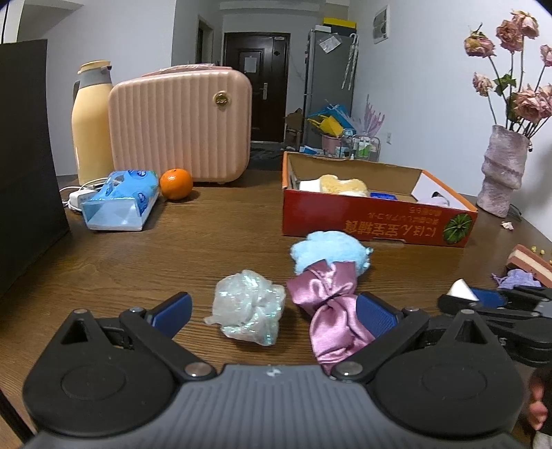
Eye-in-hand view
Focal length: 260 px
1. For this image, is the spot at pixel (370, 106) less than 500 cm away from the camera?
Yes
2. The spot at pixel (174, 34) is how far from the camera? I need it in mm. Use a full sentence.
Along the camera's viewing axis, the spot at pixel (174, 34) is 1949 mm out.
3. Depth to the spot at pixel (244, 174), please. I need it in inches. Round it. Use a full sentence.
The z-distance from the camera to the spot at pixel (244, 174) is 23 in.
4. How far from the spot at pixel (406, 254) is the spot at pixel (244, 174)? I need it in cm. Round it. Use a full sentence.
Going straight from the spot at pixel (244, 174) to the spot at pixel (406, 254) covers 40 cm.
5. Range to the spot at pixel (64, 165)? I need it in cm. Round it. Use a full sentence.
The range from the camera to the spot at pixel (64, 165) is 256 cm.
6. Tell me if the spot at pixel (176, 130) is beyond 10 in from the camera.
Yes
